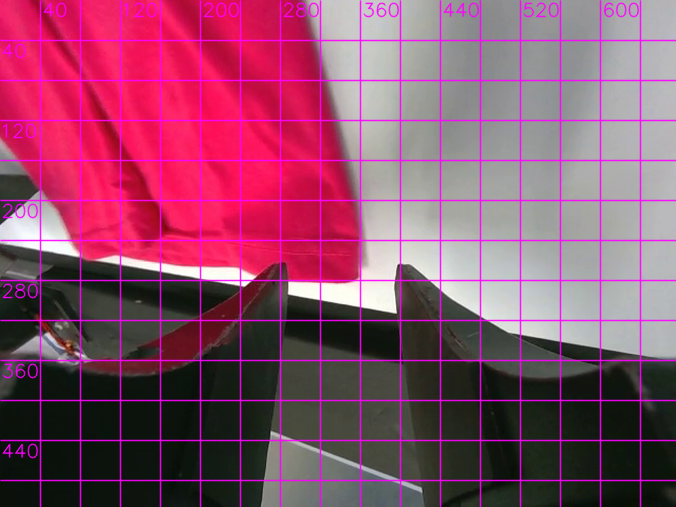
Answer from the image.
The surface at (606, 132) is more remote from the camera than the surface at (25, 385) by 0.085 metres.
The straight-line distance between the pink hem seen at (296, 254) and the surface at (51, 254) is 0.288 metres.
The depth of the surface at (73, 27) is 0.201 metres.
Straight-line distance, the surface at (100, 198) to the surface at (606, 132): 0.267 metres.
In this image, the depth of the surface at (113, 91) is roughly 0.213 metres.
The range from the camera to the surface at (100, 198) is 0.257 metres.
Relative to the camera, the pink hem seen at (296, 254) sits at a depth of 0.192 metres.
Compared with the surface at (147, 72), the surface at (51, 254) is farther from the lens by 0.165 metres.
